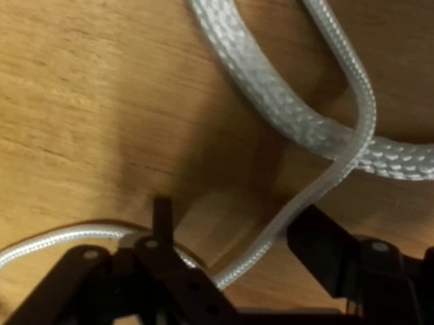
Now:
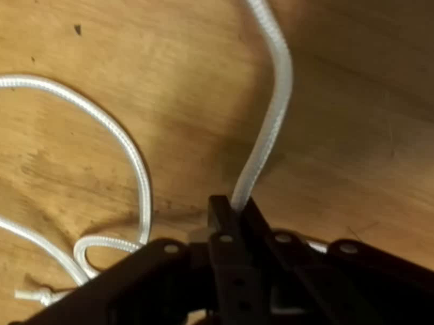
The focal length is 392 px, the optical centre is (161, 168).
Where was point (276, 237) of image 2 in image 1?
on the gripper
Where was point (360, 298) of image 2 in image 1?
on the gripper
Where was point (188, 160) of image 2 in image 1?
out of view
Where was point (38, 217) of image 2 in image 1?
out of view
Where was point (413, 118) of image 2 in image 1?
out of view
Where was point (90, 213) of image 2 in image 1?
out of view
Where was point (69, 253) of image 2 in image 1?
out of view
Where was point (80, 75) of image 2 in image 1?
hidden
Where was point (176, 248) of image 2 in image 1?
on the gripper
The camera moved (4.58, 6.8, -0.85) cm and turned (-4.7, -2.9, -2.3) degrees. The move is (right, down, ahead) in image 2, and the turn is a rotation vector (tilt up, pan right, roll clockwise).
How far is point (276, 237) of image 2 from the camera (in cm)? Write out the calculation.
Same point in image 1: it moves with the camera, so can't triangulate
Estimated depth ≈ 13.0 cm
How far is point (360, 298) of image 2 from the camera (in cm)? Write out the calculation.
Same point in image 1: it moves with the camera, so can't triangulate
Estimated depth ≈ 9.2 cm
